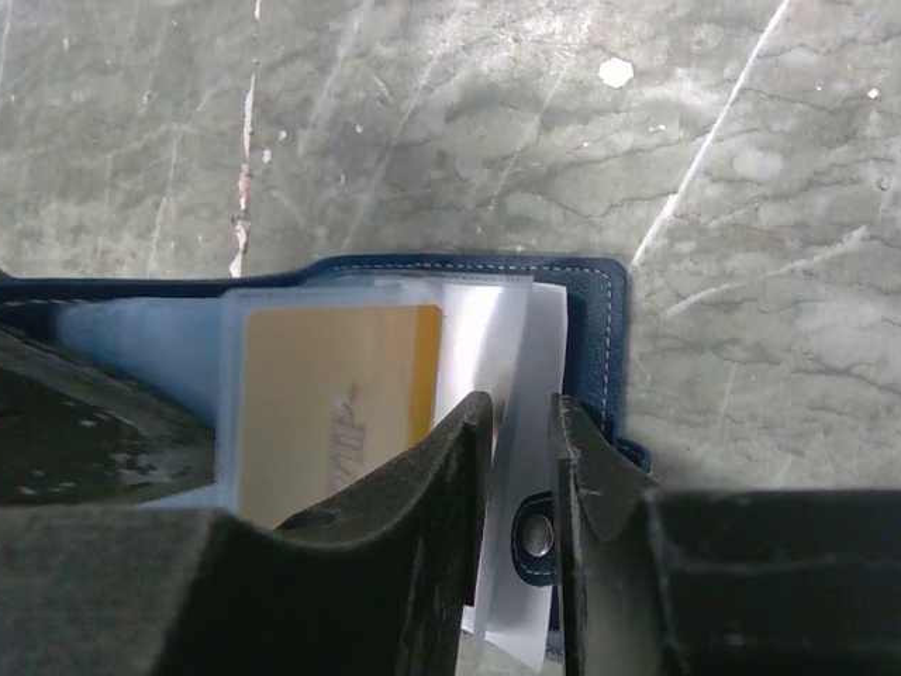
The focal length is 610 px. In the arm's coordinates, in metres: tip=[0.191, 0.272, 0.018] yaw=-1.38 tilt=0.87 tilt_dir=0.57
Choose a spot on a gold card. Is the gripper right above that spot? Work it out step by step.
Gold card: pixel (339, 362)
Where the gripper would land: (521, 410)
Gap right in the picture ≈ -0.026 m
Gap up in the picture ≈ 0.014 m
Picture right, in the arm's axes = (cos(yaw), sin(yaw)) = (cos(-1.38), sin(-1.38)) = (0.190, -0.982)
Picture up, in the arm's axes = (-sin(yaw), cos(yaw)) = (0.982, 0.190)
Move = gap right * picture right + gap up * picture up = -0.026 * (0.190, -0.982) + 0.014 * (0.982, 0.190) = (0.009, 0.028) m
Target = tip + move = (0.191, 0.272) + (0.009, 0.028) = (0.200, 0.300) m
Length of the move = sqrt(0.009^2 + 0.028^2) = 0.029 m
Lined up (within 0.02 m)? 0.029 >= 0.02, so no
